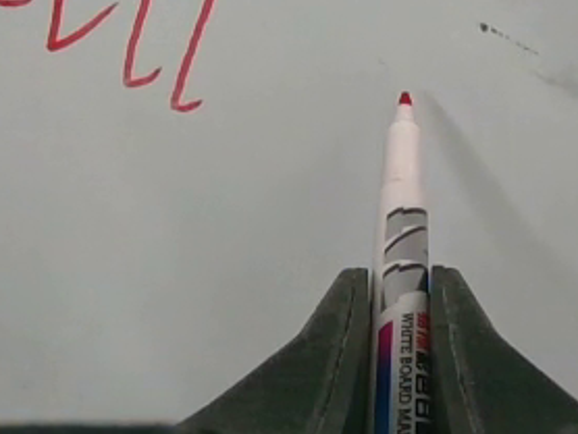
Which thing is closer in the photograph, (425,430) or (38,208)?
(425,430)

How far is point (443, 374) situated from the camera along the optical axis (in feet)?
0.322

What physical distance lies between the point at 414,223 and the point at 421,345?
0.100ft

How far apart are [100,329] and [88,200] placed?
5.0 cm

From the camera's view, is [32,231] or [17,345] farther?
[17,345]

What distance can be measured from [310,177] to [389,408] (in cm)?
11.8

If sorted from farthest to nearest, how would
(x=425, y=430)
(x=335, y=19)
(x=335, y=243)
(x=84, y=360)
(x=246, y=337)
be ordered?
(x=84, y=360) > (x=246, y=337) > (x=335, y=243) > (x=335, y=19) > (x=425, y=430)

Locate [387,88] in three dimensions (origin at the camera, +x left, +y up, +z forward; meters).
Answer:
(-0.025, 0.033, 0.206)

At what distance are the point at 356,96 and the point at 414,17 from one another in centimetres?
2.7

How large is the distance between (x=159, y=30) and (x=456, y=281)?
0.121 metres

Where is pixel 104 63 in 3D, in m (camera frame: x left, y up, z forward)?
(0.050, 0.043, 0.234)

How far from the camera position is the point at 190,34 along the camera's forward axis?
220 millimetres

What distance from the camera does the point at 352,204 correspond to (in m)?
0.226

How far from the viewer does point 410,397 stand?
0.116m

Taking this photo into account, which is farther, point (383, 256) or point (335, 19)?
point (335, 19)

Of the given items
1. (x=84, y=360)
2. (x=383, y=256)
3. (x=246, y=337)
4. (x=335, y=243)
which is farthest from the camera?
(x=84, y=360)

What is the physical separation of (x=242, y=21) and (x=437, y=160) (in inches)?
2.43

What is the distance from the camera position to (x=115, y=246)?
26.6cm

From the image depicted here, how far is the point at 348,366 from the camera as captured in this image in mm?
101

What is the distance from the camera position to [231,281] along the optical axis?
256mm

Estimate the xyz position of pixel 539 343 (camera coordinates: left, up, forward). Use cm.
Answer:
(-7.1, -3.6, 22.5)

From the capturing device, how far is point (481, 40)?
0.191m

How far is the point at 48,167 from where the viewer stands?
0.260m
